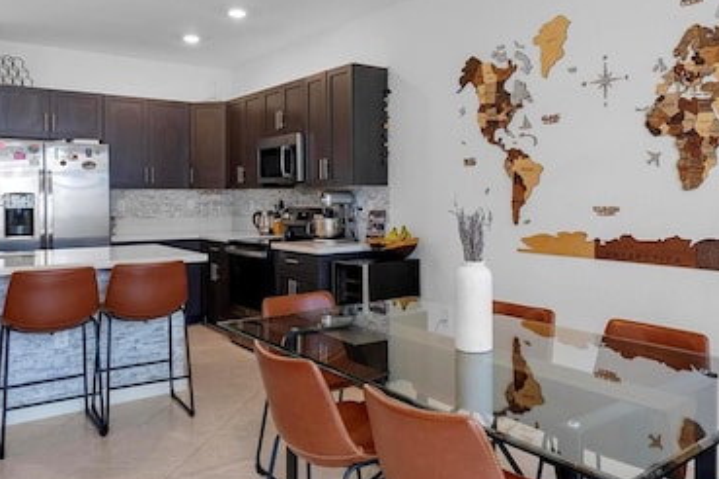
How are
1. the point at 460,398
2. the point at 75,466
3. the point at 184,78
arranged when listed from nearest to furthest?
the point at 460,398 < the point at 75,466 < the point at 184,78

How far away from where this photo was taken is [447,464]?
4.76 ft

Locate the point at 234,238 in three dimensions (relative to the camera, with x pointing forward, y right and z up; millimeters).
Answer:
(5934, -1186, 24)

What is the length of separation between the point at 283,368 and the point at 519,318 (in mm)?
1335

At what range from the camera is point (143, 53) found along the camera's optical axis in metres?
6.26

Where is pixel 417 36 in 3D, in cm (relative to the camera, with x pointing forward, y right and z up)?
(448, 45, 154)

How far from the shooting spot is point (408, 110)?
182 inches

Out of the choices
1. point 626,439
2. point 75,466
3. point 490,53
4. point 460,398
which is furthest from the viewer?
point 490,53

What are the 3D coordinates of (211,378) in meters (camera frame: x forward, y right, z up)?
(4.50, -1.05, -0.98)

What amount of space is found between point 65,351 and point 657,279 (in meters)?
3.44

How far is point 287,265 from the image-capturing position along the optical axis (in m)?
5.05

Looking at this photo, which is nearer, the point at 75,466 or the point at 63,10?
the point at 75,466

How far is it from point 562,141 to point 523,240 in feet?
2.15

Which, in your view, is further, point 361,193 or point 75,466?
point 361,193

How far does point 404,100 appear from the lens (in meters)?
4.65

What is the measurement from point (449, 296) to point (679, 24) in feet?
7.39

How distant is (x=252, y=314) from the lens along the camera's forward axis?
218 inches

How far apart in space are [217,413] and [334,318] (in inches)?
54.3

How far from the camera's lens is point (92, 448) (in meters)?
3.34

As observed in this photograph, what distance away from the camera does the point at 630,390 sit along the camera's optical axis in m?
1.84

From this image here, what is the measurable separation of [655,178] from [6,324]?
11.2 feet

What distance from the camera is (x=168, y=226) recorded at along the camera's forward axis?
6.86m
